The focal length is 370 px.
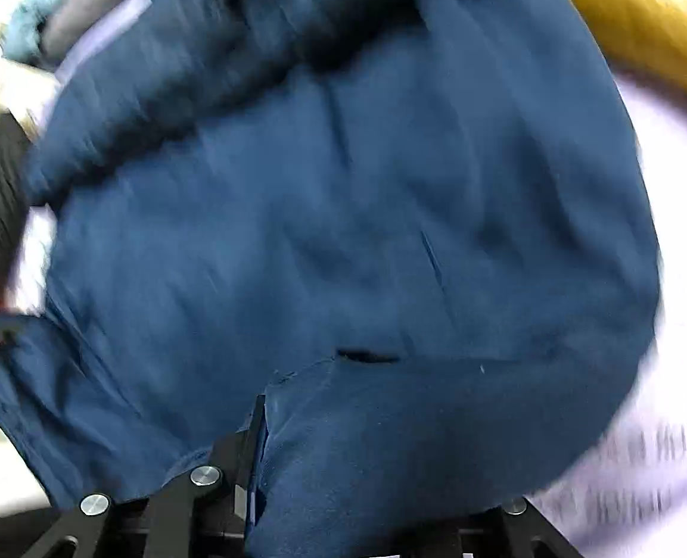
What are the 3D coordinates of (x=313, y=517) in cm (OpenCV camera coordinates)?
(-0.5, 4.6, 6.0)

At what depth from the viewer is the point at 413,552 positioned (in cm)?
5.2

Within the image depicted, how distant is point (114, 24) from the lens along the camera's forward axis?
427mm

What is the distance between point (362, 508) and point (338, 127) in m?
0.196

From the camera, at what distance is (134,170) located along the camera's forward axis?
0.285m

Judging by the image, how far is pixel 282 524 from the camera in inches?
2.37

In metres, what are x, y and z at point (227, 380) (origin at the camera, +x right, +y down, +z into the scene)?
(-0.077, 0.068, 0.230)

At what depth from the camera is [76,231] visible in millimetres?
319

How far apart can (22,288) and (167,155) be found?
1.661 feet

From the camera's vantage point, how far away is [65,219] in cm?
33.8

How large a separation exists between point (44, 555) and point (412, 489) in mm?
74

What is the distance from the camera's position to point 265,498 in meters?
0.069

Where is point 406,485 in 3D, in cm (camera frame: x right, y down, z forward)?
(1.3, 4.0, 6.3)

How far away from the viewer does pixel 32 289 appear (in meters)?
0.453

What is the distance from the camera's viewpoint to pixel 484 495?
0.208ft

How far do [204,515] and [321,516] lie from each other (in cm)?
2.6

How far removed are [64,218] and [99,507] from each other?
1.382ft

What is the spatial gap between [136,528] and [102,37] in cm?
73.3
